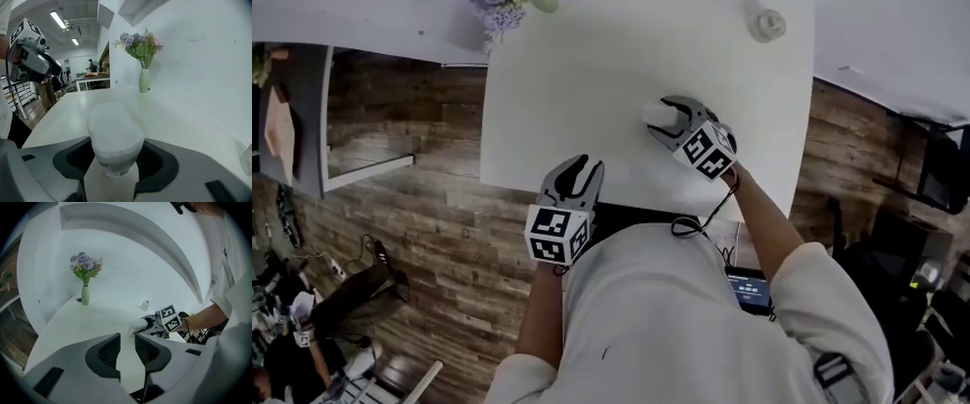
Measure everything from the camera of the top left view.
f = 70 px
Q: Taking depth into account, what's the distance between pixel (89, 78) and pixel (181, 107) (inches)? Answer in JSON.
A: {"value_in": 52.8}
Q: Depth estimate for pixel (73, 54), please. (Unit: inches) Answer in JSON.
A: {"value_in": 150.7}
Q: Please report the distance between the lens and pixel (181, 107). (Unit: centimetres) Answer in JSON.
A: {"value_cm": 26.8}
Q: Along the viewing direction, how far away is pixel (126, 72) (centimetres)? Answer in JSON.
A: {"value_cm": 75.9}
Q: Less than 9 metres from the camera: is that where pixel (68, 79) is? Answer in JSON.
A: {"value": true}
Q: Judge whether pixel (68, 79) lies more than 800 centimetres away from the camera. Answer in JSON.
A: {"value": false}
